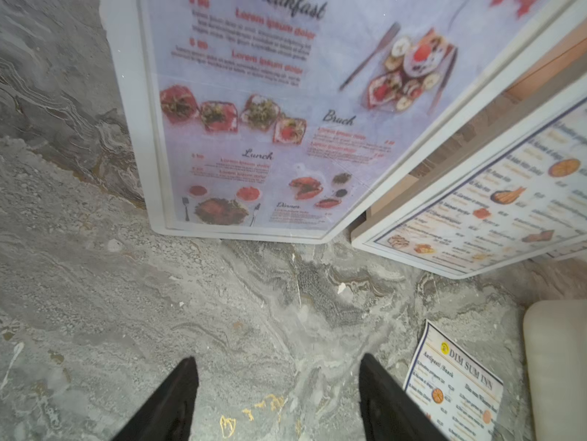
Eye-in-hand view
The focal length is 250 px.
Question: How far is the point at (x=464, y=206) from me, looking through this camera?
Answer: 207 mm.

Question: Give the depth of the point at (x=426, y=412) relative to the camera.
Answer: 274 mm.

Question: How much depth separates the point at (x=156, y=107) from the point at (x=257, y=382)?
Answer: 106 mm.

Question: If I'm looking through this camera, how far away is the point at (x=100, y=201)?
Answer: 193 mm.

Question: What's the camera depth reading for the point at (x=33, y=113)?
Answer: 187 mm.

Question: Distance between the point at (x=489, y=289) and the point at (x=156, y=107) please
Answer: 426 mm.

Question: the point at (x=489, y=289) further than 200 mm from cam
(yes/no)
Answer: Yes.

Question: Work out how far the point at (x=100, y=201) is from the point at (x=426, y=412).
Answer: 377 mm.

